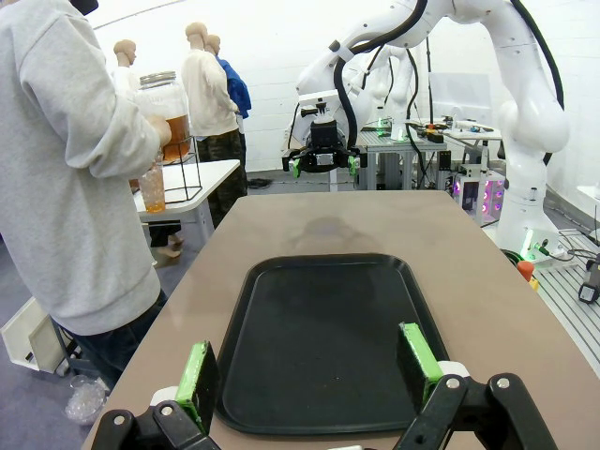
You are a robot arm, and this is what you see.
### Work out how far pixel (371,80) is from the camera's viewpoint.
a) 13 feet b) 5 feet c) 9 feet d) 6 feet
c) 9 feet

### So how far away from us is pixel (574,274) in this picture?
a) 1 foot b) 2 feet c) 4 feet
b) 2 feet

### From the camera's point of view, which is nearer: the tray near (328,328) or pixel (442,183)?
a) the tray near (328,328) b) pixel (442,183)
a) the tray near (328,328)

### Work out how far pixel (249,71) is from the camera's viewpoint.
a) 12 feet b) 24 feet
a) 12 feet

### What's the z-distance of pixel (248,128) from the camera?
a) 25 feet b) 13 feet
b) 13 feet

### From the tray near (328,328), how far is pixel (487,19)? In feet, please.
2 feet

